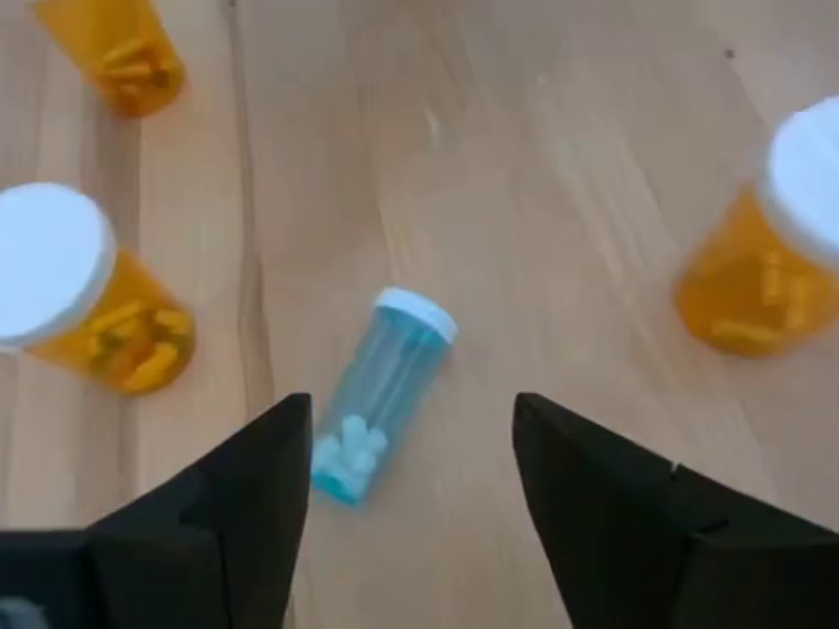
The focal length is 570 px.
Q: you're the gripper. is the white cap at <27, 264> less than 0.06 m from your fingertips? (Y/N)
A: N
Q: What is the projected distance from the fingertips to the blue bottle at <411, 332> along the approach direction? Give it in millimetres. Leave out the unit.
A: 56
